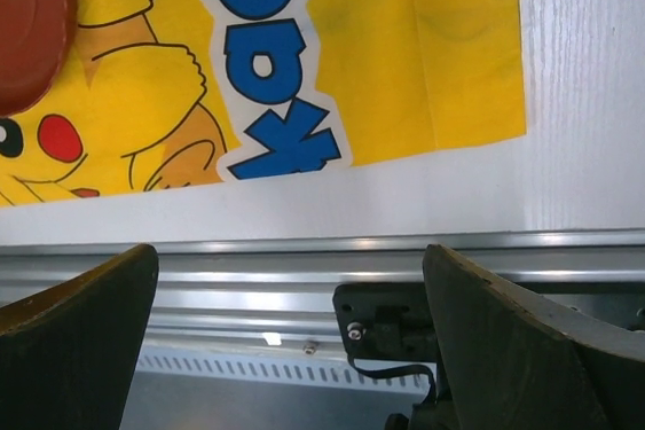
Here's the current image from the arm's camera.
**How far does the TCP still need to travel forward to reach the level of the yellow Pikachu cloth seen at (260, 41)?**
129 mm

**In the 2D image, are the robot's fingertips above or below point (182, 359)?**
above

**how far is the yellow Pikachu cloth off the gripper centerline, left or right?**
left by 16 mm

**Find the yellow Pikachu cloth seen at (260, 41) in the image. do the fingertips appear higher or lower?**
lower

